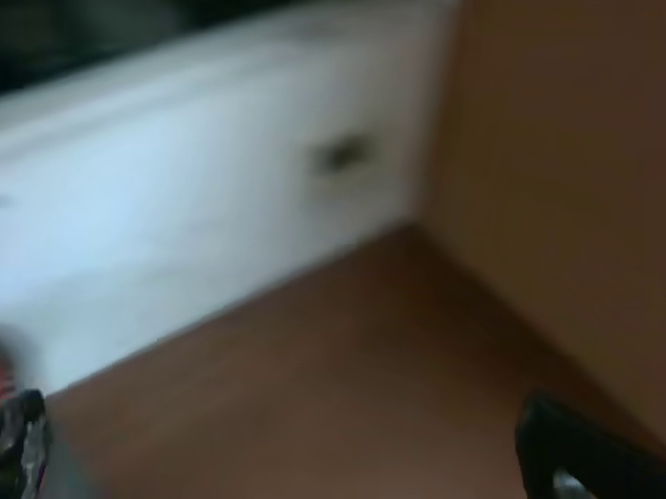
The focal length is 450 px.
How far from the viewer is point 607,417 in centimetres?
62.3

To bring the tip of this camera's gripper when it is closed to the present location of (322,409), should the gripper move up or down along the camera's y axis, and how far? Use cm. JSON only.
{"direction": "down", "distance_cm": 18.1}

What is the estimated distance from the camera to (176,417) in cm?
58.9

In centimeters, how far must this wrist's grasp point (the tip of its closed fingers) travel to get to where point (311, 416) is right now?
54.2

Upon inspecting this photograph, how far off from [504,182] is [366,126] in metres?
0.201

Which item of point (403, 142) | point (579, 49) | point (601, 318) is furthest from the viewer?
point (403, 142)

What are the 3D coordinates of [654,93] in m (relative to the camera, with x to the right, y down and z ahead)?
(0.300, -0.147, 0.454)

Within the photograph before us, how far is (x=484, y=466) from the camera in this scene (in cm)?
57.4

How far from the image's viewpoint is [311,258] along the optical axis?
29.76 inches

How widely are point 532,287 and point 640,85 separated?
304 mm

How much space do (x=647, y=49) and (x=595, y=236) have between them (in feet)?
0.682

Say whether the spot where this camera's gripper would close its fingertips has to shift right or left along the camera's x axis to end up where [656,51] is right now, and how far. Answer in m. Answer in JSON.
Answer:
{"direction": "right", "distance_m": 0.302}

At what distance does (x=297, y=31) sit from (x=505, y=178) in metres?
0.337

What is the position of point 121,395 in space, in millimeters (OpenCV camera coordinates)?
(-297, 206, 603)

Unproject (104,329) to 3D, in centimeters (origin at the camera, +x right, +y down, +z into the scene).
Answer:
(-30.9, 10.8, 57.8)

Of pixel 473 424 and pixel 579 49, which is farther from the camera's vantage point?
pixel 473 424

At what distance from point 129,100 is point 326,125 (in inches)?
9.55

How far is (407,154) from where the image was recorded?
714 mm

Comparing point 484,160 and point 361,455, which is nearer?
point 361,455

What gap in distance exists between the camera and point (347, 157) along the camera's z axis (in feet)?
2.084

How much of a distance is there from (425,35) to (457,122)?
137mm

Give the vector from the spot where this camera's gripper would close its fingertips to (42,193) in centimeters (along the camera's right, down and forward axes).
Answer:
(-27.3, -8.9, 31.5)

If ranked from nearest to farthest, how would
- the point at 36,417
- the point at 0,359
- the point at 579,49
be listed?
the point at 36,417 → the point at 0,359 → the point at 579,49

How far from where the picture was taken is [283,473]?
55.3cm

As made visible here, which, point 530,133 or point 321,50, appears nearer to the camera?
point 321,50

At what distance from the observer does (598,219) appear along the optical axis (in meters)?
0.552

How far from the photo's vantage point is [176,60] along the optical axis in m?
0.446
